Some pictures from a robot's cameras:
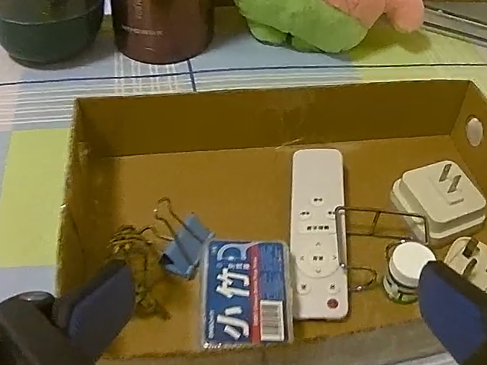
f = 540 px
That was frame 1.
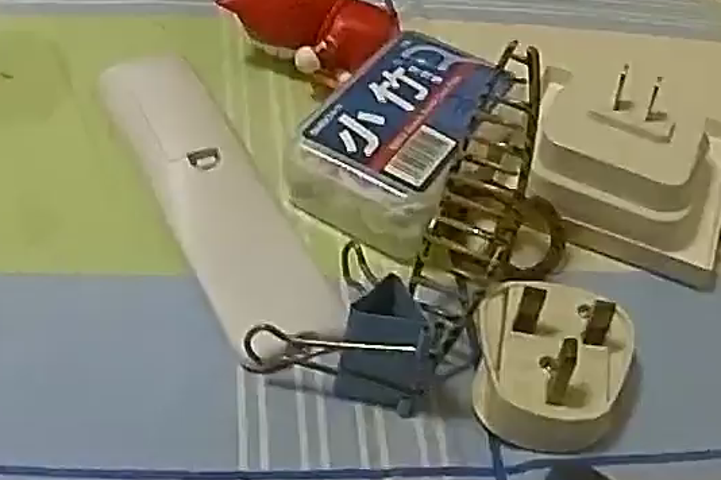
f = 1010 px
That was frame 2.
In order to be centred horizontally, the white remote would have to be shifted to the right.
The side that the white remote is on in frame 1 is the right.
